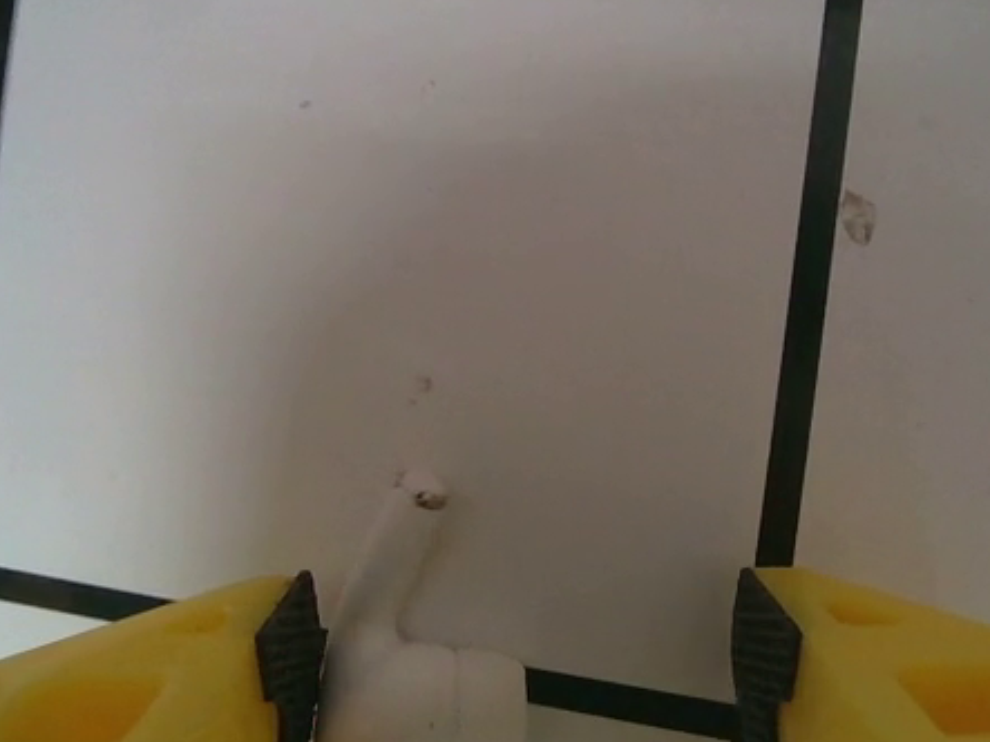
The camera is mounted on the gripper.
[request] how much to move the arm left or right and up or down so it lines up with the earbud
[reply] left 1 centimetre; down 1 centimetre
